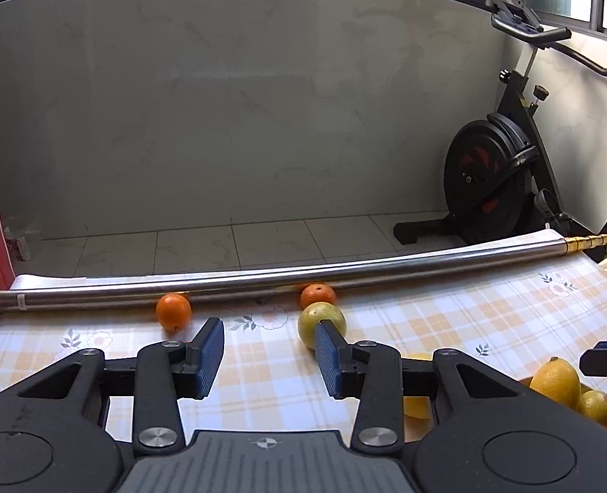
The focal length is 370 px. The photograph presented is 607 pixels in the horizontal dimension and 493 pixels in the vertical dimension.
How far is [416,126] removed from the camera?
1462 mm

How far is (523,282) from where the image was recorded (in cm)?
47.4

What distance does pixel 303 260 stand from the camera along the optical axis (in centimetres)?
134.2

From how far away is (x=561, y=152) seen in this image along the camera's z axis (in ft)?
3.847

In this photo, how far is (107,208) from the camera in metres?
1.299

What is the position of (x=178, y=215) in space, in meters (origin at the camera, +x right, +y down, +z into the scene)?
(-0.486, -0.120, 1.406)

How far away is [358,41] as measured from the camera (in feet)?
3.967

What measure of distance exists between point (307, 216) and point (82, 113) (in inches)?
38.50

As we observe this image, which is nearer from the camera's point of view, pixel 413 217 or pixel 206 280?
pixel 206 280

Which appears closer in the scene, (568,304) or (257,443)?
(257,443)

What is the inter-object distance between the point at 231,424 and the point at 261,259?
106.1 cm

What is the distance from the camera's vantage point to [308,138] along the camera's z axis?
137.6cm

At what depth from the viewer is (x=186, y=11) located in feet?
3.301

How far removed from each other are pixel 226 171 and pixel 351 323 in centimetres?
108.7

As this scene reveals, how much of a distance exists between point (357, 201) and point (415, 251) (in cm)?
33.5

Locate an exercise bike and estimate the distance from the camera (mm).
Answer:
(505, 181), 1160 mm

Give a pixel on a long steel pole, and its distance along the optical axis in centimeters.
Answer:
(274, 277), 41.0 centimeters

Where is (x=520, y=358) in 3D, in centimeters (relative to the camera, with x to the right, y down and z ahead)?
(24.7, 12.5, 35.6)

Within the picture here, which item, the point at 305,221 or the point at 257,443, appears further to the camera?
the point at 305,221
